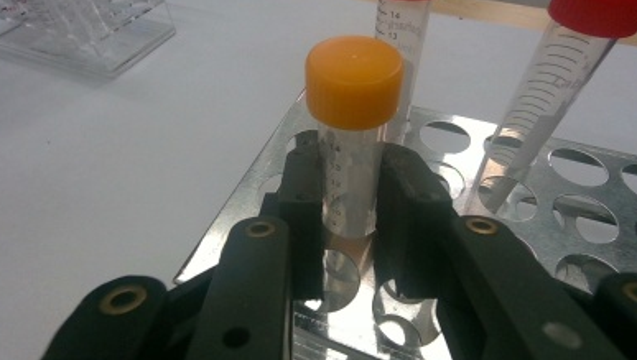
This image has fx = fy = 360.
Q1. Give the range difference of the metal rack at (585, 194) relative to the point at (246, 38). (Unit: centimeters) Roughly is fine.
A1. around -22 centimetres

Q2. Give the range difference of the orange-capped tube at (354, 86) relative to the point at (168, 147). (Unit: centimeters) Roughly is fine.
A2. around -18 centimetres

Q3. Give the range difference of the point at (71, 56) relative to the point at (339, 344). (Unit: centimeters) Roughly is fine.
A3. around 22 centimetres

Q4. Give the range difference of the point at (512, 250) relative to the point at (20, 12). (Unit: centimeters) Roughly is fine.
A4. around -23 centimetres

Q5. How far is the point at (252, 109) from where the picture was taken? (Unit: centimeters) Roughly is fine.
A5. around 27 centimetres

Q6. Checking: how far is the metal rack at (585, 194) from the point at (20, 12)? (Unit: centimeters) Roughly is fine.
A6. around 40 centimetres

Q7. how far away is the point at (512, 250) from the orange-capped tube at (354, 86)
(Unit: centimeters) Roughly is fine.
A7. around 4 centimetres

